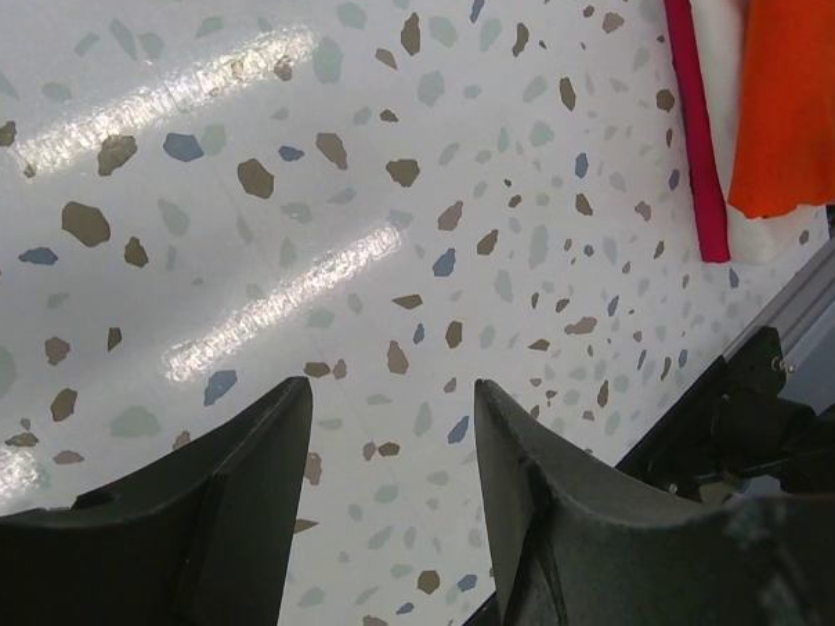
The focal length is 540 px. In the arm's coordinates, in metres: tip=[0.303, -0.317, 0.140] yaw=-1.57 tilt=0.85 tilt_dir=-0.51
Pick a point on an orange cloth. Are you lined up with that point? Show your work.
Orange cloth: at (794, 156)
Going straight down, the gripper lands at: (269, 319)
Gap right in the image: about 0.322 m
Gap up in the image: about 0.093 m
Image right, in the arm's axes = (cos(yaw), sin(yaw)) = (cos(-1.57), sin(-1.57)) = (0.001, -1.000)
Image up, in the arm's axes = (-sin(yaw), cos(yaw)) = (1.000, 0.001)
Move = gap right * image right + gap up * image up = 0.322 * (0.001, -1.000) + 0.093 * (1.000, 0.001) = (0.093, -0.322) m
Goal = tip + move = (0.303, -0.317) + (0.093, -0.322) = (0.396, -0.639) m
Distance to move = sqrt(0.093^2 + (-0.322)^2) = 0.335 m
Lined up (within 0.02 m)? 0.335 >= 0.02, so no
